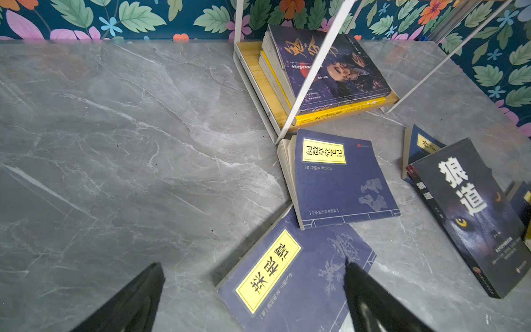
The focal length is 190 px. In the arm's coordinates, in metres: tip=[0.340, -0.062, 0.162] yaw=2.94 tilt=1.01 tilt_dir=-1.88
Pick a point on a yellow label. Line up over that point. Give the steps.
Yellow label: pixel (257, 285)
Where the gripper would land: (233, 281)
Error right in the image ≈ 0.027 m
Error up in the image ≈ -0.004 m
Image right, in the arm's axes = (cos(yaw), sin(yaw)) = (cos(2.94), sin(2.94)) = (-0.980, 0.200)
Image up, in the arm's axes = (-sin(yaw), cos(yaw)) = (-0.200, -0.980)
Move = error right × image right + error up × image up = 0.027 × (-0.980, 0.200) + (-0.004) × (-0.200, -0.980) = (-0.026, 0.009) m
Goal = tip + move = (0.340, -0.062) + (-0.026, 0.009) = (0.314, -0.053) m
Distance to move = √((-0.026)² + 0.009²) = 0.028 m
Lined up already (within 0.02 m)? 0.028 ≥ 0.02, so no
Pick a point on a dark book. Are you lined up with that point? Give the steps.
Dark book: pixel (458, 187)
Where the gripper would land: (233, 281)
Error right in the image ≈ 0.383 m
Error up in the image ≈ 0.129 m
Image right, in the arm's axes = (cos(yaw), sin(yaw)) = (cos(2.94), sin(2.94)) = (-0.980, 0.200)
Image up, in the arm's axes = (-sin(yaw), cos(yaw)) = (-0.200, -0.980)
Move = error right × image right + error up × image up = 0.383 × (-0.980, 0.200) + 0.129 × (-0.200, -0.980) = (-0.401, -0.050) m
Goal = tip + move = (0.340, -0.062) + (-0.401, -0.050) = (-0.061, -0.112) m
Distance to move = √((-0.401)² + (-0.050)²) = 0.404 m
Lined up (within 0.02 m)? 0.404 ≥ 0.02, so no
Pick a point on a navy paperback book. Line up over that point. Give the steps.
Navy paperback book: pixel (343, 192)
Where the gripper would land: (233, 281)
Error right in the image ≈ 0.161 m
Error up in the image ≈ 0.106 m
Image right, in the arm's axes = (cos(yaw), sin(yaw)) = (cos(2.94), sin(2.94)) = (-0.980, 0.200)
Image up, in the arm's axes = (-sin(yaw), cos(yaw)) = (-0.200, -0.980)
Move = error right × image right + error up × image up = 0.161 × (-0.980, 0.200) + 0.106 × (-0.200, -0.980) = (-0.179, -0.072) m
Goal = tip + move = (0.340, -0.062) + (-0.179, -0.072) = (0.161, -0.134) m
Distance to move = √((-0.179)² + (-0.072)²) = 0.193 m
Lined up already (within 0.02 m)? 0.193 ≥ 0.02, so no
